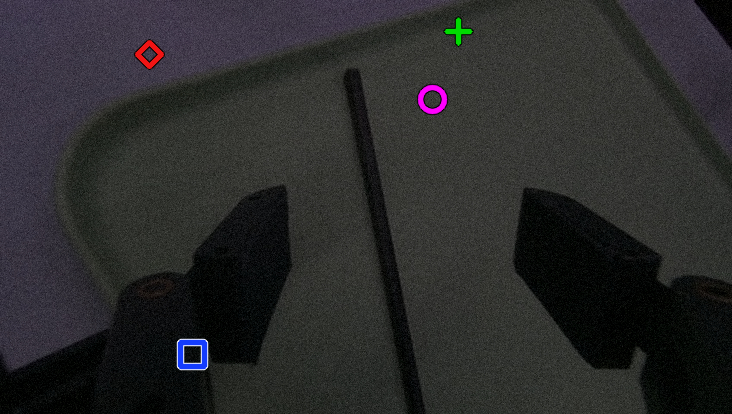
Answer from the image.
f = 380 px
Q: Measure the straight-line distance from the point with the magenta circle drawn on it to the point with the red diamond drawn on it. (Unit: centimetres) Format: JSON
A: {"result_cm": 12.5}
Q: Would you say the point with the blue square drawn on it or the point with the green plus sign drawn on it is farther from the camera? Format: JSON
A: {"result": "point with the green plus sign drawn on it"}
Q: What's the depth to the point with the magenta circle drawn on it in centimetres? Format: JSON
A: {"result_cm": 18.8}
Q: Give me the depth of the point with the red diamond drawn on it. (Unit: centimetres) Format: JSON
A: {"result_cm": 14.0}
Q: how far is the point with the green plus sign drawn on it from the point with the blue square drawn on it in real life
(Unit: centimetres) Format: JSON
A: {"result_cm": 21.8}
